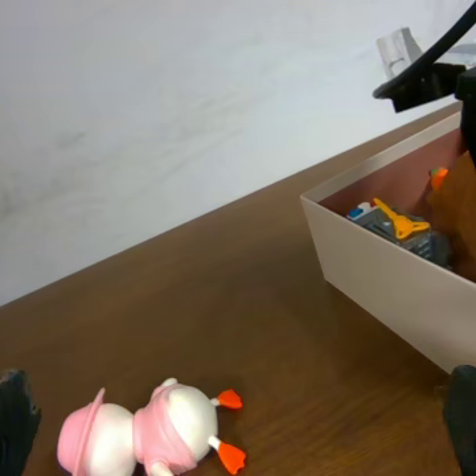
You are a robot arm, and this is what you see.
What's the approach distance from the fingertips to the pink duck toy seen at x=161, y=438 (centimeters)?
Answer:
It's 11.6 cm.
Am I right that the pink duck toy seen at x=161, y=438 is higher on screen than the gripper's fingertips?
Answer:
Nope.
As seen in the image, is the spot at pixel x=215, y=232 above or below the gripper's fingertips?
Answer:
In the image, the spot at pixel x=215, y=232 is above the gripper's fingertips.
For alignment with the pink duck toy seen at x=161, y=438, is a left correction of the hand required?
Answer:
Yep.
